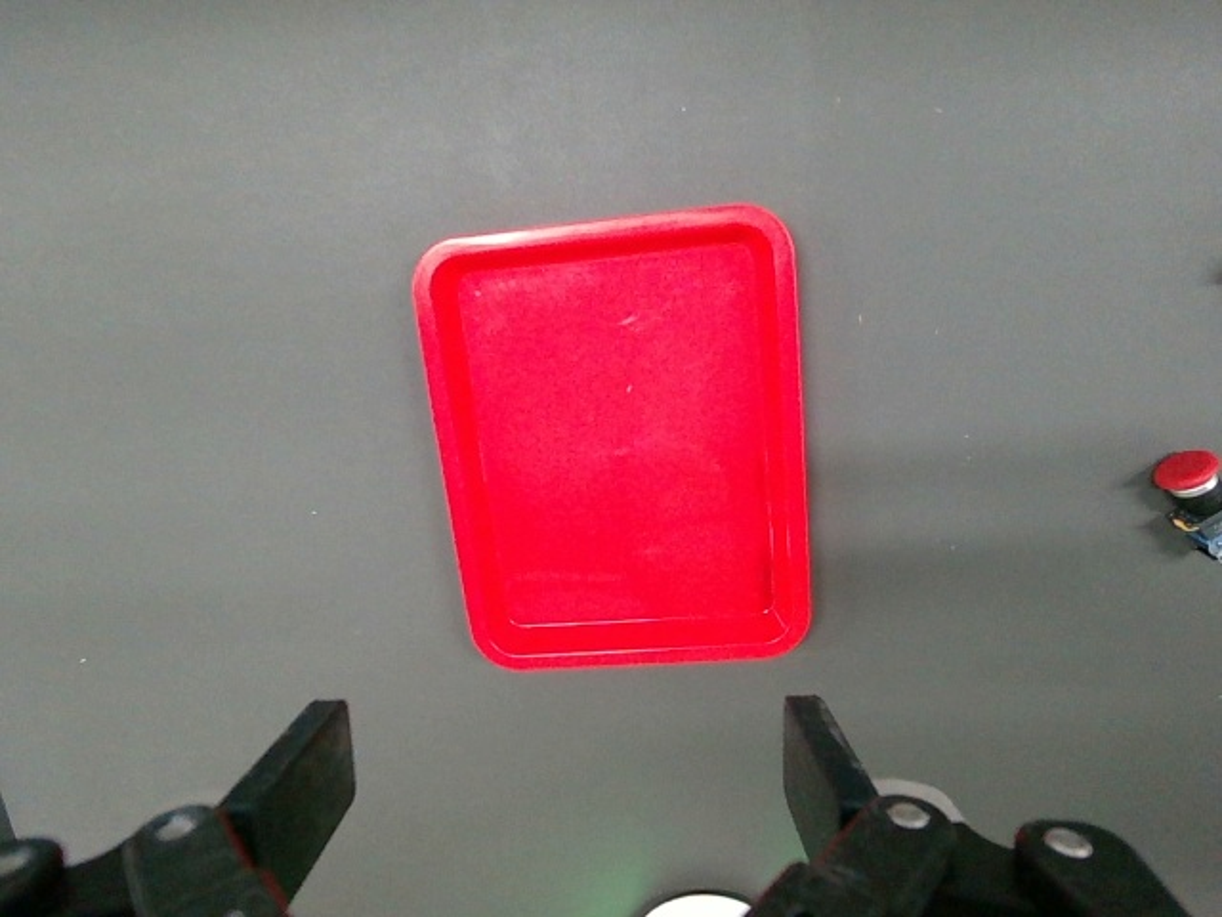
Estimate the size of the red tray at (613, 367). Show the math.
Real span ~ 33.0 cm
Edge pixels: (599, 222), (643, 661)
Span in the image = sqrt((643 - 599)**2 + (661 - 222)**2) = 441 px
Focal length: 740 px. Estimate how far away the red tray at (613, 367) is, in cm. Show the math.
Depth = focal length * real span / span in the image = 740 * 33.0 / 441 = 55.4 cm
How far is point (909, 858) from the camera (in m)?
0.10
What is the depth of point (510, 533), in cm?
59.0
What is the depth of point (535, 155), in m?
0.52
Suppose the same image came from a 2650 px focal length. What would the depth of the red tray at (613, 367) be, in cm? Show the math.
Depth = focal length * real span / span in the image = 2650 * 33.0 / 441 = 198.3 cm
